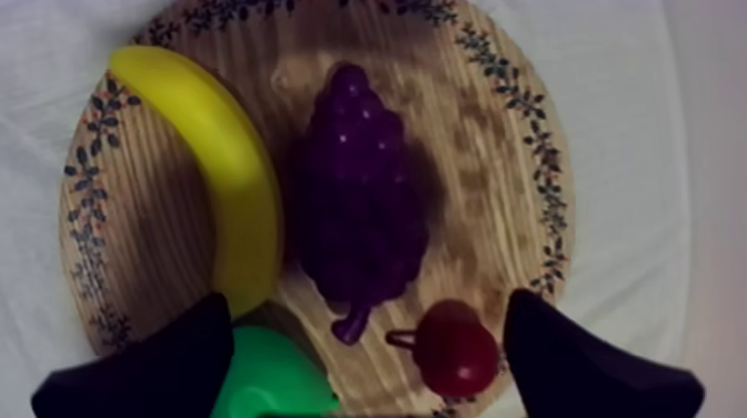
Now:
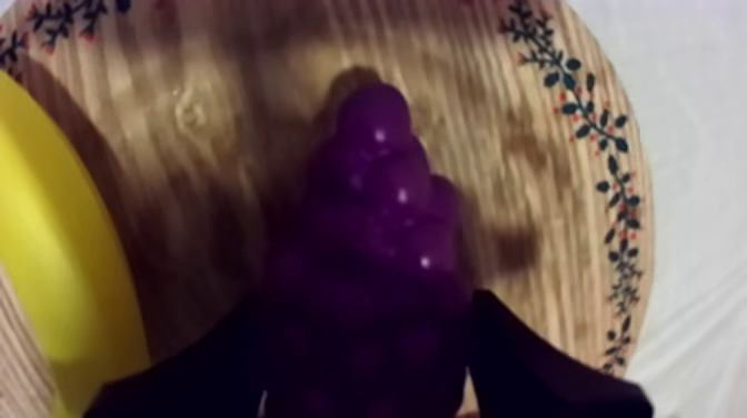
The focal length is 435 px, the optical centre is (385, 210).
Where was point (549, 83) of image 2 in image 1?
[487, 73]
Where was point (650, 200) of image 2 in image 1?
[566, 153]
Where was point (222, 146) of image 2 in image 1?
[298, 100]
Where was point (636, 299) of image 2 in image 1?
[564, 225]
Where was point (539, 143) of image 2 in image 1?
[482, 110]
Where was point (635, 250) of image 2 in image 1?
[558, 187]
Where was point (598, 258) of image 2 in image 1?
[530, 189]
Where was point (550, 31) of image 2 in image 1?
[487, 42]
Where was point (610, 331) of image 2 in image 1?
[546, 247]
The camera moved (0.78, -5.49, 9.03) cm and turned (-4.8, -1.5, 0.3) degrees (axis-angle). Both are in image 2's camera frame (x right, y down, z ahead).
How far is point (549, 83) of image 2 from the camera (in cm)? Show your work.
Match in image 1: (487, 73)
Lens distortion: too large to triangulate
Depth ≈ 13.9 cm
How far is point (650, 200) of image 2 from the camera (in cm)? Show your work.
Match in image 1: (566, 153)
Lens distortion: too large to triangulate
Depth ≈ 16.3 cm
